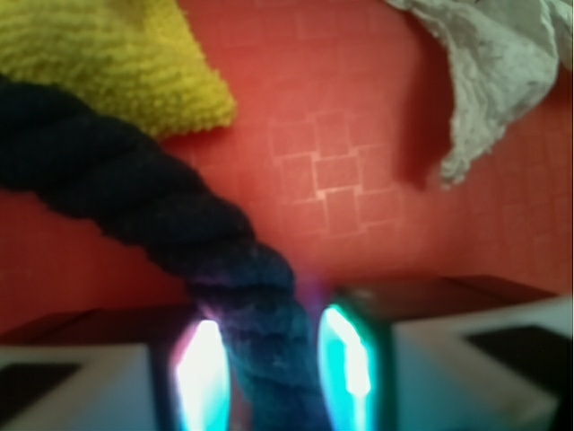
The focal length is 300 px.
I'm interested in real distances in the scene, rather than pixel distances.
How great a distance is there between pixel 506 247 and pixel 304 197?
4.6cm

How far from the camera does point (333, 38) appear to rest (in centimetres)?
5.9

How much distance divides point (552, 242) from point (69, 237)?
10.6 cm

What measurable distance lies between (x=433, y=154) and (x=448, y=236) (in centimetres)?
1.7

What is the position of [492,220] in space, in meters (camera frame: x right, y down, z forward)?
(0.047, 0.000, 0.061)

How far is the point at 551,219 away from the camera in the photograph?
61mm

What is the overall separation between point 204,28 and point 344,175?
41 millimetres

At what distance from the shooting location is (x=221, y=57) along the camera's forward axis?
2.28 inches

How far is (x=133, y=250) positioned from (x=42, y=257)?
20 mm

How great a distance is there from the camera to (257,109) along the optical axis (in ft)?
0.191

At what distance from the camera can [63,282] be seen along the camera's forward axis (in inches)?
2.34

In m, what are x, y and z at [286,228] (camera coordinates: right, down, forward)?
(0.003, 0.002, 0.059)

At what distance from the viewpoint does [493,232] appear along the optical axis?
61 millimetres

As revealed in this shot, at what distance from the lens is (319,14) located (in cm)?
5.9

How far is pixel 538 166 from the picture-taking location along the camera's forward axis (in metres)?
0.061

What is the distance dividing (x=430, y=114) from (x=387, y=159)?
1.3 cm

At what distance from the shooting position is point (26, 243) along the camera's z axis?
59 millimetres

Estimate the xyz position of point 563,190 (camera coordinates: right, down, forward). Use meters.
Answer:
(0.067, -0.007, 0.061)
